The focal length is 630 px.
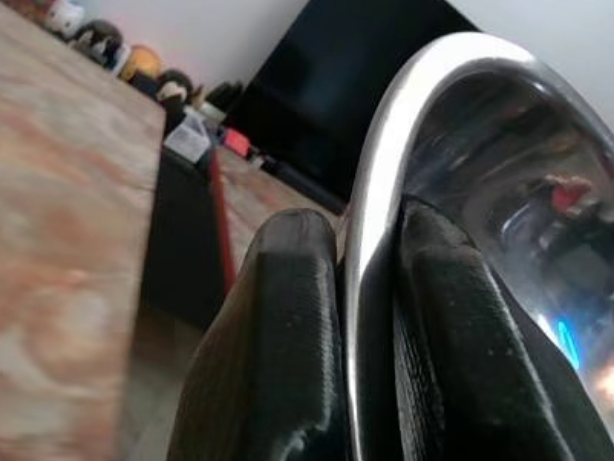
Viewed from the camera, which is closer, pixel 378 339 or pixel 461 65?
pixel 378 339

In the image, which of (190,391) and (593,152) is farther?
(593,152)

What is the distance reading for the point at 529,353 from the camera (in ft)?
0.21

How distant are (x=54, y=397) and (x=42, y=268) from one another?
116 mm

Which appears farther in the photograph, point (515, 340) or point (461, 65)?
point (461, 65)

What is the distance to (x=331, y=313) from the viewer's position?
0.225ft

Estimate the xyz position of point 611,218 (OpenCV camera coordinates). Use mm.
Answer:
(93, -4, 188)

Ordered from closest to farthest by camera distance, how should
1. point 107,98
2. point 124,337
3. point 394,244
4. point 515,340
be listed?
point 515,340, point 394,244, point 124,337, point 107,98

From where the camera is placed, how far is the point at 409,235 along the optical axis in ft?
0.28

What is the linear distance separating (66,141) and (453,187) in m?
0.54

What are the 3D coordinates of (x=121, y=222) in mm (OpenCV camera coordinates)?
(-164, -7, 550)

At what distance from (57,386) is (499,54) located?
29.6 cm

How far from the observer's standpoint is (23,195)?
0.48 m

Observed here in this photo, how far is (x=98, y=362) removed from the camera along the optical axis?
0.38 meters

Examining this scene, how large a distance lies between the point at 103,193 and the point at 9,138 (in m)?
0.09

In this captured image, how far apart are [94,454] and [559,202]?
0.840 feet

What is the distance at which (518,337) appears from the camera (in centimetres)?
6.6

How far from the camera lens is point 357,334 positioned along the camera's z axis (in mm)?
75

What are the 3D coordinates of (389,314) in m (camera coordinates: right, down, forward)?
(0.010, 0.011, 0.079)

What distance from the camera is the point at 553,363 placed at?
0.215 ft

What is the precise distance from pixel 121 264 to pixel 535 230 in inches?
14.54

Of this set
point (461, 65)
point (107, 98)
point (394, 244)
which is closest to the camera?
point (394, 244)

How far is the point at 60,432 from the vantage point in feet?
1.03
